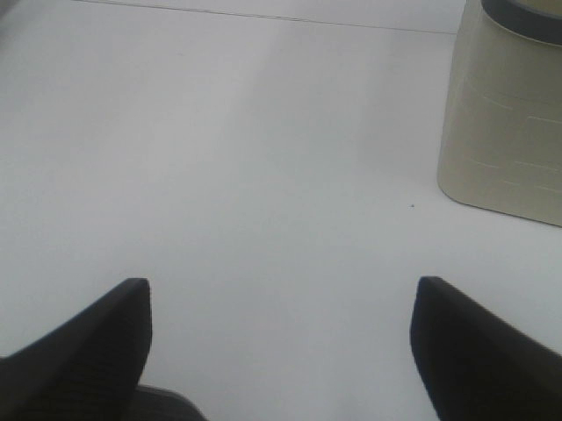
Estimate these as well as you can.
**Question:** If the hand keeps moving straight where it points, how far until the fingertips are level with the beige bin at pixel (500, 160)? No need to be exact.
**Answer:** 28 cm from the fingertips.

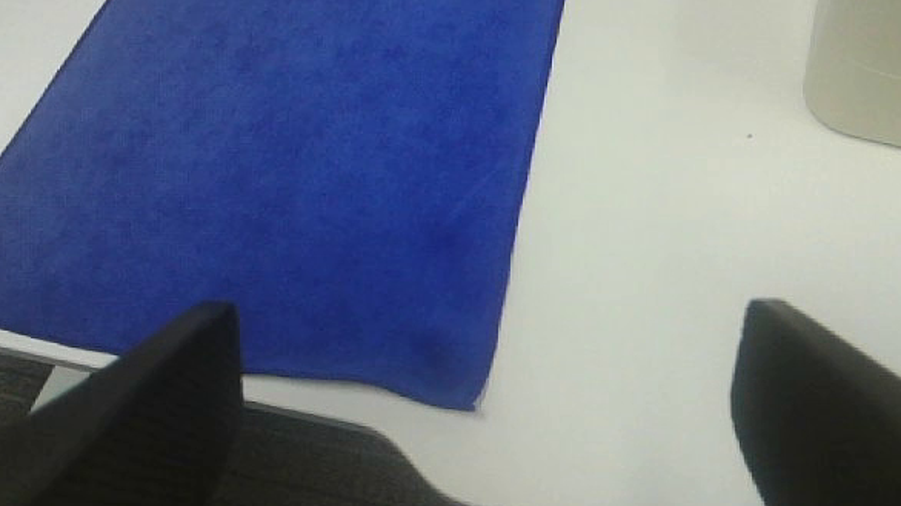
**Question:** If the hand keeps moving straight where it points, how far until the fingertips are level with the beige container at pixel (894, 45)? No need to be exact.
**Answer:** 30 cm from the fingertips.

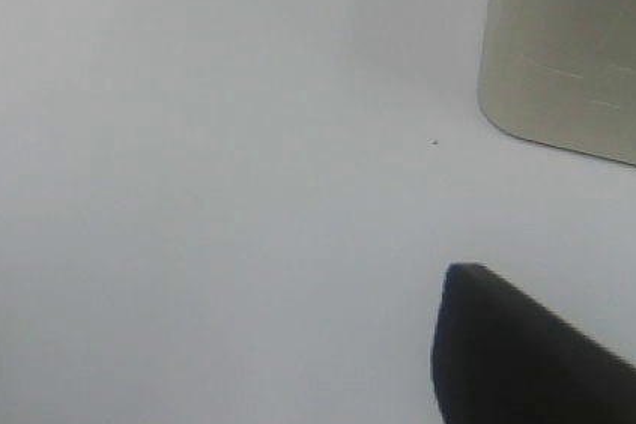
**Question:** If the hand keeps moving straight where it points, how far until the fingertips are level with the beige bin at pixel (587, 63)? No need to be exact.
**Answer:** 28 cm from the fingertips.

